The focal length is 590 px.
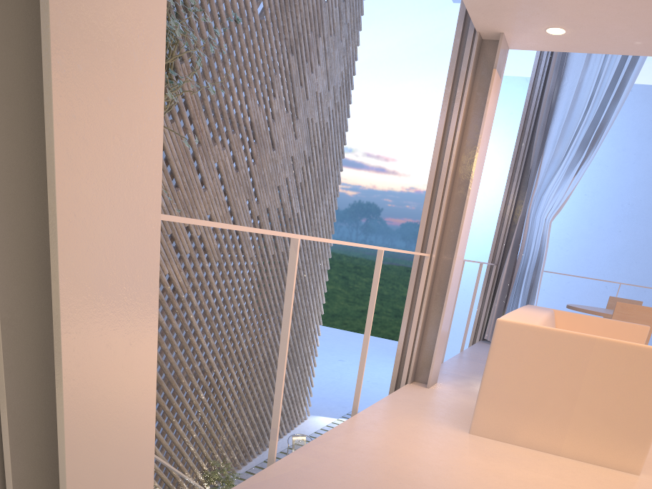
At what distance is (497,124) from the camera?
10.3 metres

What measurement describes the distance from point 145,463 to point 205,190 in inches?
124

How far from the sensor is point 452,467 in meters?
1.40

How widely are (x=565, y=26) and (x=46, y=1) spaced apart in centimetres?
187

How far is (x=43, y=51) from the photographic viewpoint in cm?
59

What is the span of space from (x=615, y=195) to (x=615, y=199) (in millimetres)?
58

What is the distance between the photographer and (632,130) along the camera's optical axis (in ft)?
31.3

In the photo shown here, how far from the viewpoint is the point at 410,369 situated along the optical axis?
234 centimetres

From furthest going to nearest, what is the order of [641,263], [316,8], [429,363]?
[641,263], [316,8], [429,363]

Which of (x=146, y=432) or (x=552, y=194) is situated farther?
(x=552, y=194)

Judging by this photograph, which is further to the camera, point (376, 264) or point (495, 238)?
point (495, 238)

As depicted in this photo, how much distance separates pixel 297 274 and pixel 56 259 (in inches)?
194

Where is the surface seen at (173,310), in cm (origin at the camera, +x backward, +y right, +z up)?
(-361, -90, -37)

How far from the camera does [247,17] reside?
4307mm

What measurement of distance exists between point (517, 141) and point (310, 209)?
6.74 feet

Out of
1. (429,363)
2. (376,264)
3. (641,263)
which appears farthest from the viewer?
(641,263)

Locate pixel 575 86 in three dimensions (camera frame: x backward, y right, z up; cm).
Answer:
(-401, 144, 84)

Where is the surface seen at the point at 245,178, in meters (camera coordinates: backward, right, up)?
(-4.28, -0.52, 0.38)

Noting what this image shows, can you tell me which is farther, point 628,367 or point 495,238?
point 495,238

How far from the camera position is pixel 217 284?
4164 mm

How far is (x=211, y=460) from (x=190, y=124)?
2114 millimetres

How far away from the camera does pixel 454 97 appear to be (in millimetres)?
2357

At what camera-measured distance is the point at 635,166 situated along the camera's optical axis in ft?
31.1
